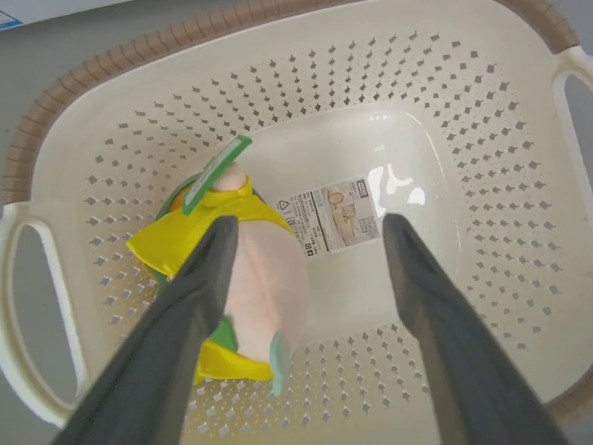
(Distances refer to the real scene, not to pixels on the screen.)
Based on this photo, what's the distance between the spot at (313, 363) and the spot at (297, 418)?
About 6.2cm apart.
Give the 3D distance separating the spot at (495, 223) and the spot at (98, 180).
Looks like 27.9cm.
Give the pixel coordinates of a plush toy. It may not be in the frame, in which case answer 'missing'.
(262, 280)
